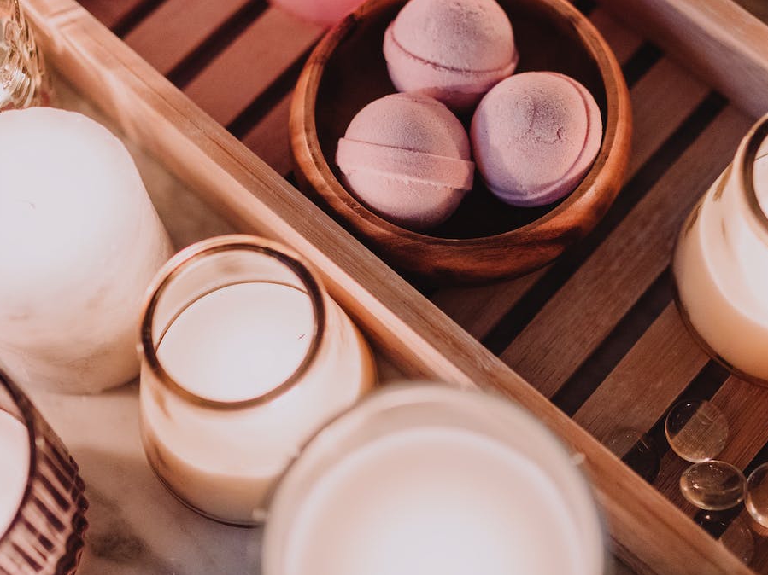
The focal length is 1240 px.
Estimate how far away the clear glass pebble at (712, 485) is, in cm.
50.0
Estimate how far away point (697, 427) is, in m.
0.513
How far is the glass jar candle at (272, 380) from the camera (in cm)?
48.8
